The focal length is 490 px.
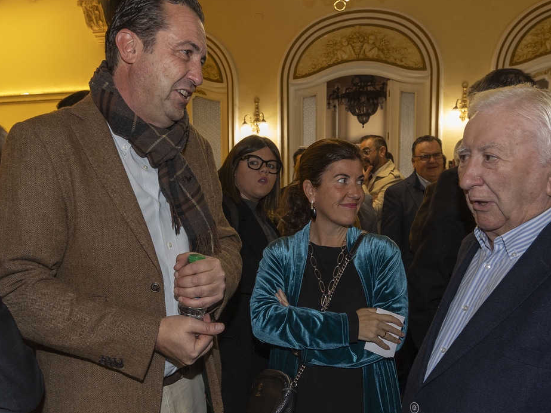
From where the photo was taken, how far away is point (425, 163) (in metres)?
4.44

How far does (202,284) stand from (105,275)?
26 centimetres

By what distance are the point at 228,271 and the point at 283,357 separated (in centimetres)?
68

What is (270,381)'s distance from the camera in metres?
1.88

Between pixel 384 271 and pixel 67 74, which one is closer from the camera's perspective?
pixel 384 271

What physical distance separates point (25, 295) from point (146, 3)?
0.85 m

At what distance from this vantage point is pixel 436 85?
7.90 m

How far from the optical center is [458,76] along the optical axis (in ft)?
25.4

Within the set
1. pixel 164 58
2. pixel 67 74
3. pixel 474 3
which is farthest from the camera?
pixel 67 74

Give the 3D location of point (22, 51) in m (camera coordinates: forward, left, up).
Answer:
(9.23, 4.65, 2.87)

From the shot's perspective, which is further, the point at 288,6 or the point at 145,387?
the point at 288,6

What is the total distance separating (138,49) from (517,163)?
42.3 inches

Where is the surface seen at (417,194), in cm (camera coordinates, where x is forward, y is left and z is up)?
(418, -123, 10)

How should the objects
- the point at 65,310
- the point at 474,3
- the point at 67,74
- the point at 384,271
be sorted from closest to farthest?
the point at 65,310
the point at 384,271
the point at 474,3
the point at 67,74

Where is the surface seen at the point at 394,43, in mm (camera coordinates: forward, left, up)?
(8122, -1998, 2734)

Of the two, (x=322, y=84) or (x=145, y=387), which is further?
(x=322, y=84)

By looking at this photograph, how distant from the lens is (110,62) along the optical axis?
147 cm

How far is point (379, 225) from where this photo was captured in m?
4.73

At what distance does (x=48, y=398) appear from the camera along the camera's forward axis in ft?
4.21

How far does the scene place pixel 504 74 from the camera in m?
1.96

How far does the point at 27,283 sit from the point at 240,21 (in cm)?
821

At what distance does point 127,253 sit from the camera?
4.29ft

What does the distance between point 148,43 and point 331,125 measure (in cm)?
751
